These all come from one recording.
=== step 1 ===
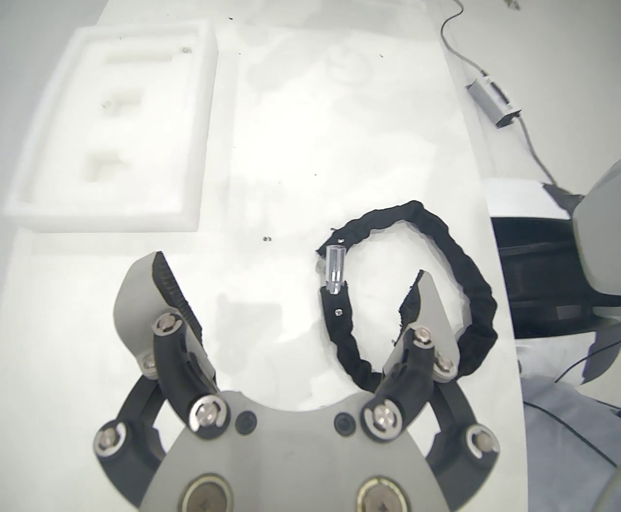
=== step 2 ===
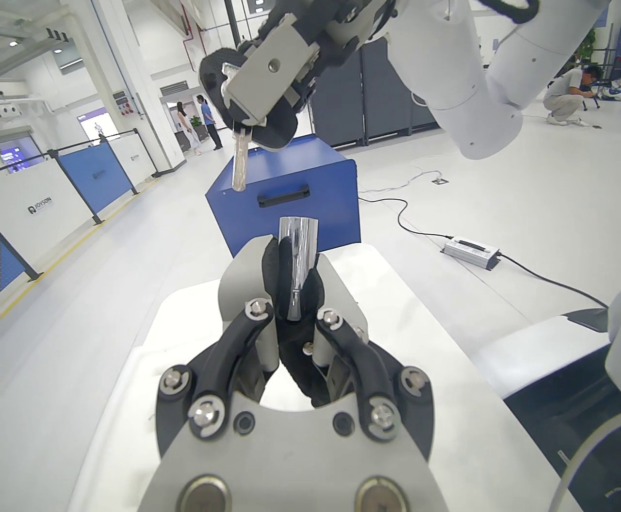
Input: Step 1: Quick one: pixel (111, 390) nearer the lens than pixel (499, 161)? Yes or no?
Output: yes
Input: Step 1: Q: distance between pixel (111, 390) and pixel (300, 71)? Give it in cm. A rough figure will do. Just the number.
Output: 47
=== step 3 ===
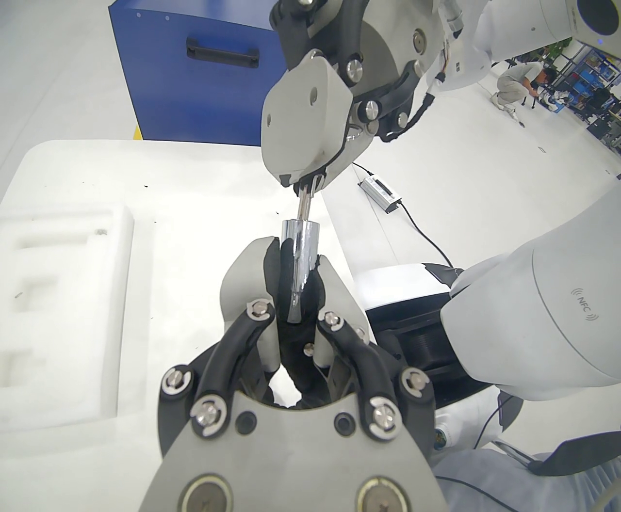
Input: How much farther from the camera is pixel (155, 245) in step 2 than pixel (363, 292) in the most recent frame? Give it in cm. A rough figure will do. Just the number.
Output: 171
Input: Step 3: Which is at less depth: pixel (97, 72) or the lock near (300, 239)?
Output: lock near (300, 239)
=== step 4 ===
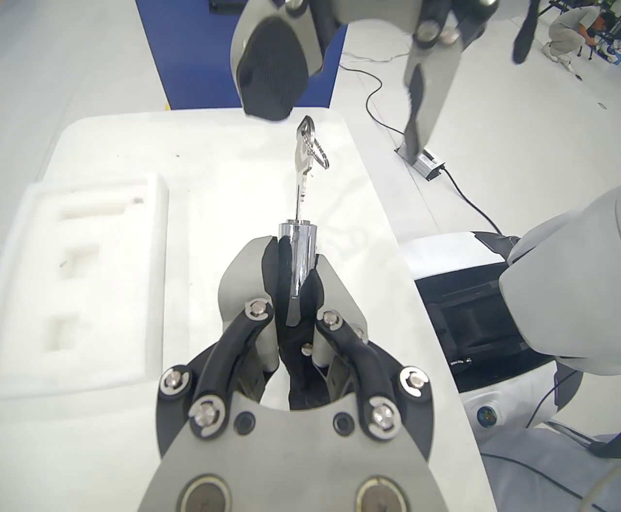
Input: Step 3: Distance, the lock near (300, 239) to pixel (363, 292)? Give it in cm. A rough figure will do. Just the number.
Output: 68
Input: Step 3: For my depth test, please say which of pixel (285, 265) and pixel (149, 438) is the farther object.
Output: pixel (149, 438)
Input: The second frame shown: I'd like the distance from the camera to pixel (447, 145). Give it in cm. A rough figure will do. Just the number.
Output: 318
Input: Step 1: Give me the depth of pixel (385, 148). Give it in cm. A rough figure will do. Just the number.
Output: 31
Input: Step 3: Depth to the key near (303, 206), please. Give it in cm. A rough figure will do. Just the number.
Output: 12
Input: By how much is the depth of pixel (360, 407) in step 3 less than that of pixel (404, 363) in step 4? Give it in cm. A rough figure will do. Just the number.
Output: 25
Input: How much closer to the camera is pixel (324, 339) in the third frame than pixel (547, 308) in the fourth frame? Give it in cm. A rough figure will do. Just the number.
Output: 22
